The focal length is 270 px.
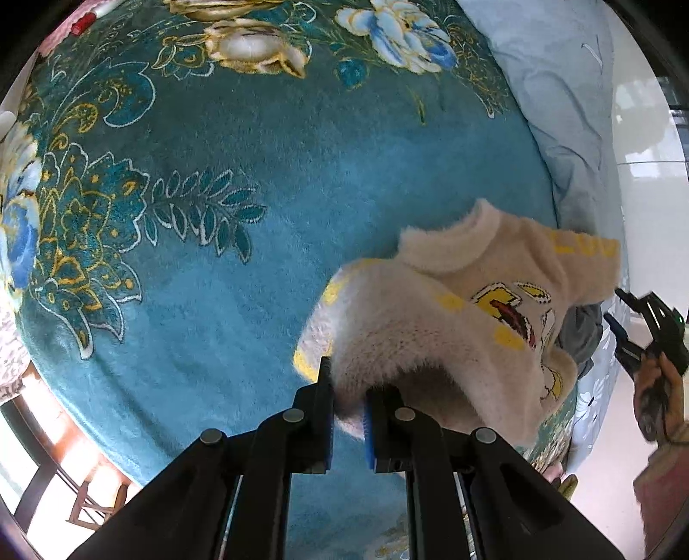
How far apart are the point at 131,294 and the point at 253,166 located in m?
0.138

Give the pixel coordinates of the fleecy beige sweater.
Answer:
(457, 328)

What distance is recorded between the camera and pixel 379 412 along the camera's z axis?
0.083m

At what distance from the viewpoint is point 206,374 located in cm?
17.9

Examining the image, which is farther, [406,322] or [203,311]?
[203,311]

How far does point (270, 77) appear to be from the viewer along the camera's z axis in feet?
0.574

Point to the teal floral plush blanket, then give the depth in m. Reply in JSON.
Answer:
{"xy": [215, 280], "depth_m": 0.178}

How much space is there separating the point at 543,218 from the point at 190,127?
0.504 metres

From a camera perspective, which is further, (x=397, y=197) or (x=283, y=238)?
(x=397, y=197)

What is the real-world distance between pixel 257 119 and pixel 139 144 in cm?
10.3

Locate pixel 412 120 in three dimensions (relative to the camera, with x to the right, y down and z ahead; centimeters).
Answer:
(7.6, -18.5, 23.1)

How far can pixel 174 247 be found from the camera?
16.4cm

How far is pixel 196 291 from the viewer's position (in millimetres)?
173

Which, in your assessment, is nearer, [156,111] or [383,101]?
[156,111]

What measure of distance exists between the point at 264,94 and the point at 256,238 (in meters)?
0.135

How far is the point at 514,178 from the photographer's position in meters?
0.306

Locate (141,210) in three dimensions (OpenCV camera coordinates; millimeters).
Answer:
(-152, -63, 150)

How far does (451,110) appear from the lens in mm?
252

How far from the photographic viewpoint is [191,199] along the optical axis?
6.52 inches
